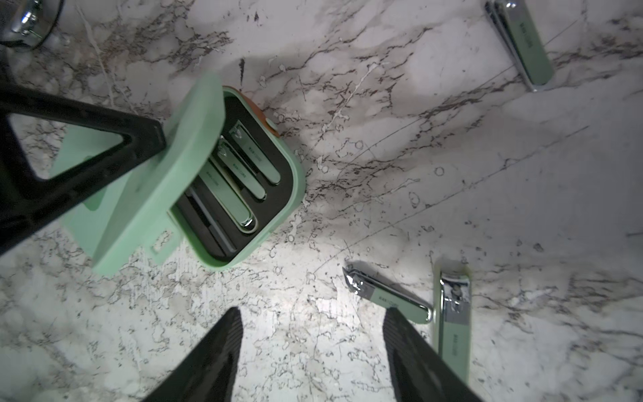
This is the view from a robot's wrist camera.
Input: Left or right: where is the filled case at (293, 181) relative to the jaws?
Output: left
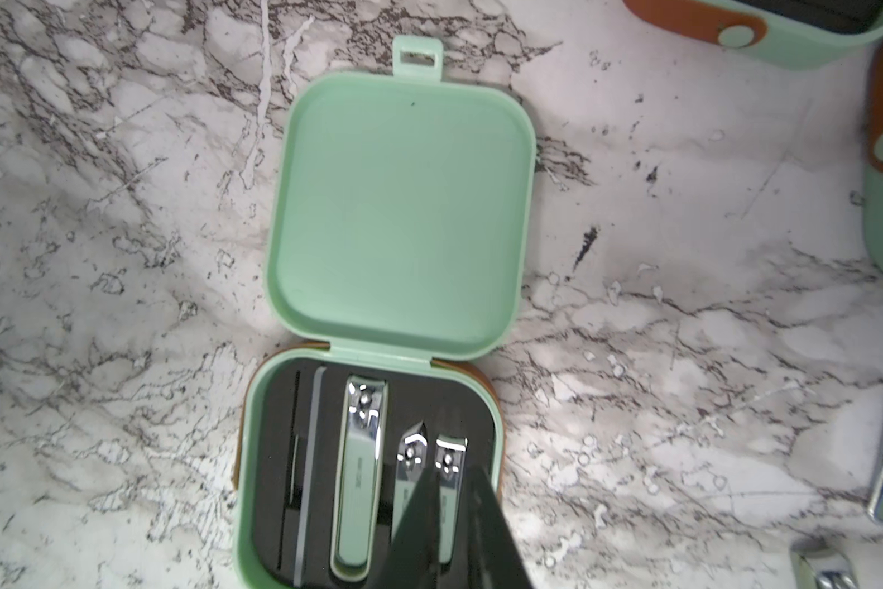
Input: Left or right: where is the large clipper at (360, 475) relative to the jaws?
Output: left
